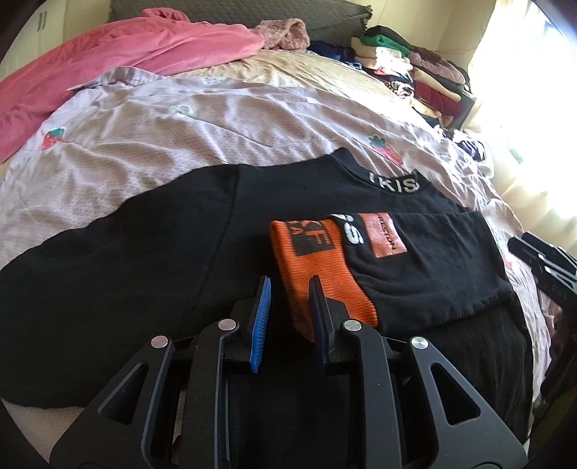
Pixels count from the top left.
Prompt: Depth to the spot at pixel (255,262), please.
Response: 140 millimetres

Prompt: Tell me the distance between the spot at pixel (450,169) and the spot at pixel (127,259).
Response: 535 millimetres

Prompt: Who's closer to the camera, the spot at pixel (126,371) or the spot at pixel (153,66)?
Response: The spot at pixel (126,371)

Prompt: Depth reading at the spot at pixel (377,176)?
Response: 248 millimetres

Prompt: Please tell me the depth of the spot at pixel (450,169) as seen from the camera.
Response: 367 millimetres

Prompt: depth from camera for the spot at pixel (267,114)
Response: 267 millimetres

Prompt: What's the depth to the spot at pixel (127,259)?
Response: 116 millimetres

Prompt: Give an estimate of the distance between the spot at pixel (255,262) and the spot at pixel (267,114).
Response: 216 millimetres

